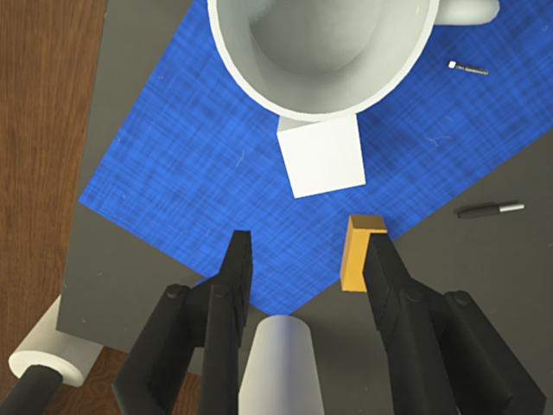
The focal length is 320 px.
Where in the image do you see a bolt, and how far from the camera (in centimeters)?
(466, 67), 19.7 centimeters

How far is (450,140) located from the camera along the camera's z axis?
0.743 feet

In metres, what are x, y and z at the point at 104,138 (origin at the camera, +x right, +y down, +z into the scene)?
(-0.131, -0.052, 0.244)

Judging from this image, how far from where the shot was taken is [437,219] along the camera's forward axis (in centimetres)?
26.5

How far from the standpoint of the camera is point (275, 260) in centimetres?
29.9

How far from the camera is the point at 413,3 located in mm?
130

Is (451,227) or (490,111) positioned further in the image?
(451,227)

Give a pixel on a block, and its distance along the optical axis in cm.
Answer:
(358,249), 26.0 cm

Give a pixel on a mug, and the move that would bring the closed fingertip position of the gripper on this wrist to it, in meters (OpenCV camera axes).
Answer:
(329, 48), offset (0.019, -0.117, 0.059)

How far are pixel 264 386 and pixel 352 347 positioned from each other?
5.41 inches

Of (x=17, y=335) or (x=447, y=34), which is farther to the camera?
(x=17, y=335)

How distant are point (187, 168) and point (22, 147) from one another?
3.851 feet

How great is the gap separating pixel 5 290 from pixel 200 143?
5.971 ft

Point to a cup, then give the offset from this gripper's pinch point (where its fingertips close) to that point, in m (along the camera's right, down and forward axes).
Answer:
(281, 371), offset (-0.010, 0.125, 0.144)

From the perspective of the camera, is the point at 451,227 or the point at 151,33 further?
the point at 451,227

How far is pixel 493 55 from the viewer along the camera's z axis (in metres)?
0.196

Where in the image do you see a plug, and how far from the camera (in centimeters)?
(486, 211), 25.0 centimeters

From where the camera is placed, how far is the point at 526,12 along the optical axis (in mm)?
183

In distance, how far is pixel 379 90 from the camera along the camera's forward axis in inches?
5.16

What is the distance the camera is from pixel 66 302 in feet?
1.160

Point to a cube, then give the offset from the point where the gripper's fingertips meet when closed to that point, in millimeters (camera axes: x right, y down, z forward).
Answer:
[320,154], offset (13, -51, 53)

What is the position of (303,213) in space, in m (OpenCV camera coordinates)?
(0.023, 0.005, 0.268)

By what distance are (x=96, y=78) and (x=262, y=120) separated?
0.384 ft
